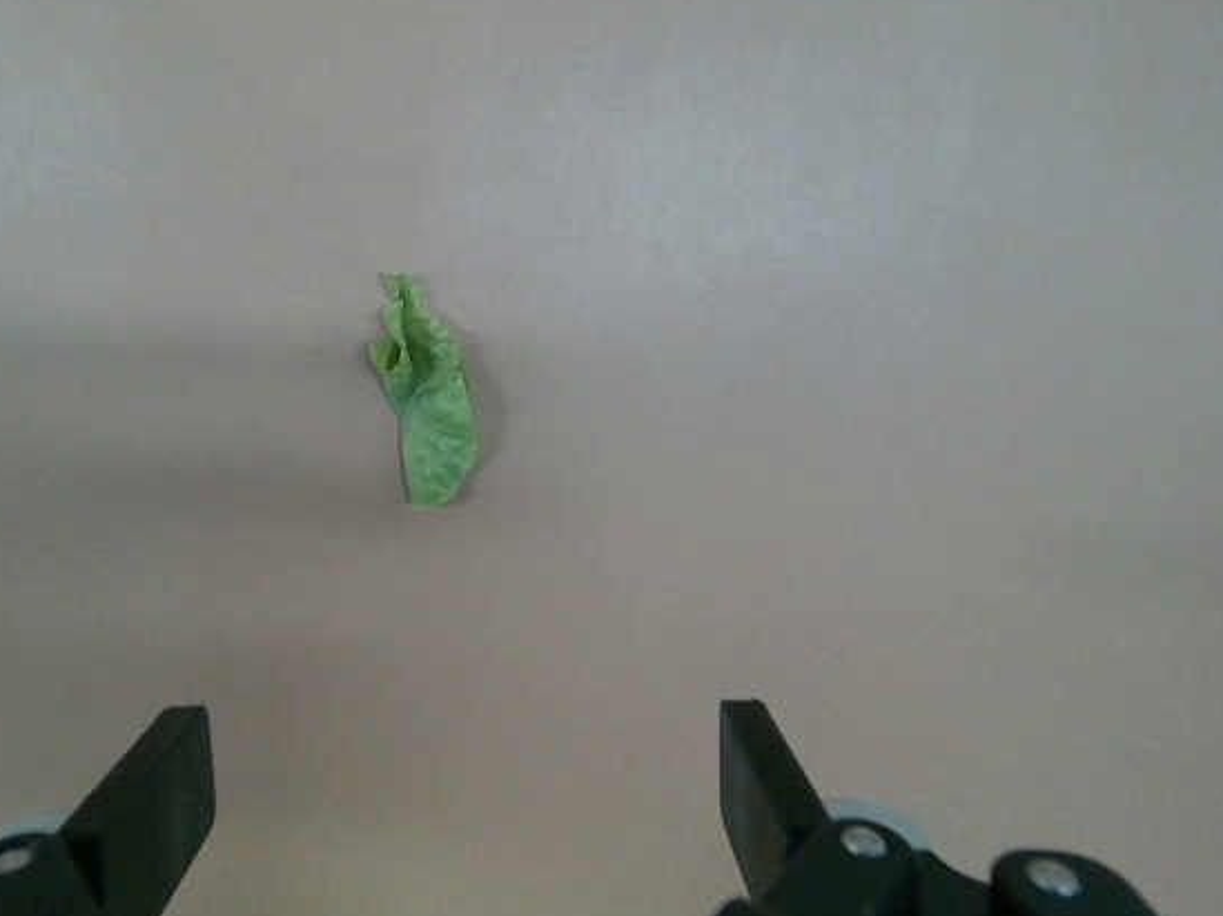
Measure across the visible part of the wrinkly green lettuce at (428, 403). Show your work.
True span ≈ 14.7 cm
Edges: (393, 275), (453, 496)
Span in pixels = sqrt((453 - 393)^2 + (496 - 275)^2) = 229 px
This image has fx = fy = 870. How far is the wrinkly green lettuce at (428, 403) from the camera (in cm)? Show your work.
Distance from the camera = focal length * true span / span in pixels = 870 * 14.7 / 229 = 55.8 cm
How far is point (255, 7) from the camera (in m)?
0.523
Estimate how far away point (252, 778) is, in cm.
61.0
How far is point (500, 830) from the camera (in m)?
0.611
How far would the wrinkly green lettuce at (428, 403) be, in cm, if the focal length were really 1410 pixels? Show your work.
Distance from the camera = focal length * true span / span in pixels = 1410 * 14.7 / 229 = 90.5 cm
